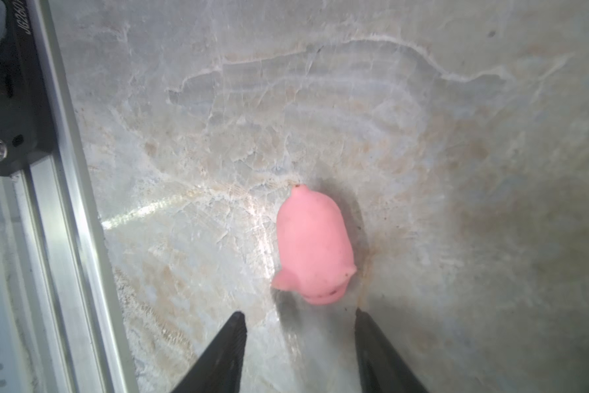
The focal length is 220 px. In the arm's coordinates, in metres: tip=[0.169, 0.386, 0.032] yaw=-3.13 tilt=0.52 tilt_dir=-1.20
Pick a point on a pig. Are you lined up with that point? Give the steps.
Pig: at (313, 246)
Where the gripper would land: (305, 304)
Error right in the picture ≈ 0.007 m
Error up in the picture ≈ 0.032 m
Picture right, in the arm's axes = (cos(yaw), sin(yaw)) = (cos(-3.13), sin(-3.13)) = (-1.000, -0.012)
Picture up, in the arm's axes = (-sin(yaw), cos(yaw)) = (0.012, -1.000)
Move = error right × picture right + error up × picture up = 0.007 × (-1.000, -0.012) + 0.032 × (0.012, -1.000) = (-0.007, -0.032) m
Target = tip + move = (0.169, 0.386) + (-0.007, -0.032) = (0.162, 0.354) m
Length of the move = √((-0.007)² + (-0.032)²) = 0.033 m
Lined up (within 0.02 m)? 0.033 ≥ 0.02, so no
